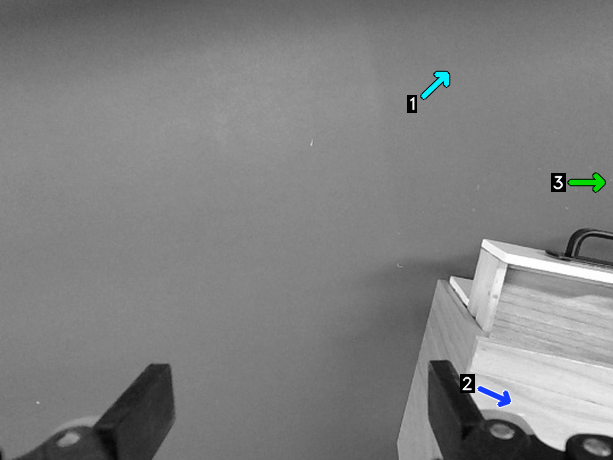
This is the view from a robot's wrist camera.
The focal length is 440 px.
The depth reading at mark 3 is fifty-five centimetres.
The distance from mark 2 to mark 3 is thirty-four centimetres.
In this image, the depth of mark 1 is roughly fifty-five centimetres.
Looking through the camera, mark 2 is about thirty-nine centimetres away.
